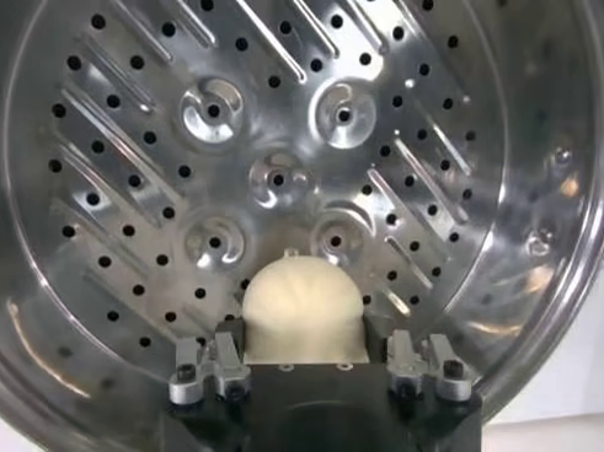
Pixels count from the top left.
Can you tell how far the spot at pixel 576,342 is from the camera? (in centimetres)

approximately 49.4 centimetres

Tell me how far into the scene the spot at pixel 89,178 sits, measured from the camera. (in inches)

approximately 8.3 inches

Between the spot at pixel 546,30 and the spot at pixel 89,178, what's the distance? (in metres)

approximately 0.238 metres

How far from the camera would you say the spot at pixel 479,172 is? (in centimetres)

approximately 25.3 centimetres

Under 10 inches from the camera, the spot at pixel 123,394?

yes

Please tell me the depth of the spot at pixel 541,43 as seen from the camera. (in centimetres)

approximately 20.1 centimetres

